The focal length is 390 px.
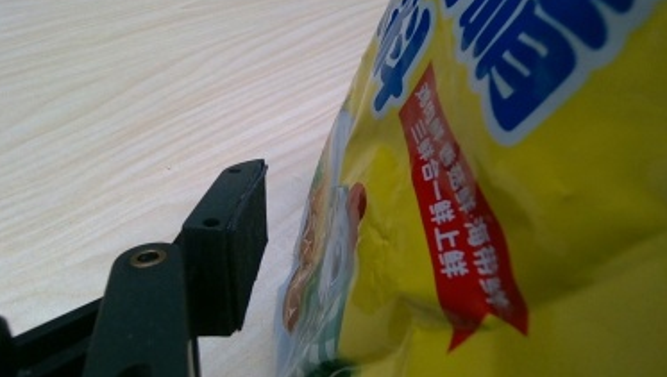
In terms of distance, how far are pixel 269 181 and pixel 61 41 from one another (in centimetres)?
18.2

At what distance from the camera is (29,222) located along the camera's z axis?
0.172 metres

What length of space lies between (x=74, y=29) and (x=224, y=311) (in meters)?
0.276

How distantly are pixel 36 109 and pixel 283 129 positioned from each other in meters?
0.137

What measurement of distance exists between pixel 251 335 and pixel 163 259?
0.291 feet

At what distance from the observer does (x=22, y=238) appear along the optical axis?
167mm

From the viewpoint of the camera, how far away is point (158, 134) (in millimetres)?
217

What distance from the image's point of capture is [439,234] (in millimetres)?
61

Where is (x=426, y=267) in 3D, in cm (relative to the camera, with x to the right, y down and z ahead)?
(1.5, 1.2, 6.1)

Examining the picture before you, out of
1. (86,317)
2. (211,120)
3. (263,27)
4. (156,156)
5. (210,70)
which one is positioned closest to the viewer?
(86,317)

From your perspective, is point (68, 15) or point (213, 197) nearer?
point (213, 197)

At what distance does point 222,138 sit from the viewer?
0.729 feet

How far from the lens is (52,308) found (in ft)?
0.493

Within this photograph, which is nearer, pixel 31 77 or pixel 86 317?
pixel 86 317

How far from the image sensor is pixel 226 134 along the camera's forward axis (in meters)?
0.224

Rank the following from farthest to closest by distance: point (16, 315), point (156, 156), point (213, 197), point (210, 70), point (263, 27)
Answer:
point (263, 27), point (210, 70), point (156, 156), point (16, 315), point (213, 197)

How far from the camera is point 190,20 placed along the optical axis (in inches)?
11.68

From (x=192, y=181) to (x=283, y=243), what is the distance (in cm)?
5.9

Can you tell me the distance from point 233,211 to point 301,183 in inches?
4.73

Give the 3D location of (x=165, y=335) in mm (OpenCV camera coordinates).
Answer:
(-26, 23, 60)

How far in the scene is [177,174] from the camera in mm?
201

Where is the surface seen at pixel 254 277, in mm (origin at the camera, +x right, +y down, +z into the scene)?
(-21, 24, 105)

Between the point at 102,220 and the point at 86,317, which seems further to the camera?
the point at 102,220
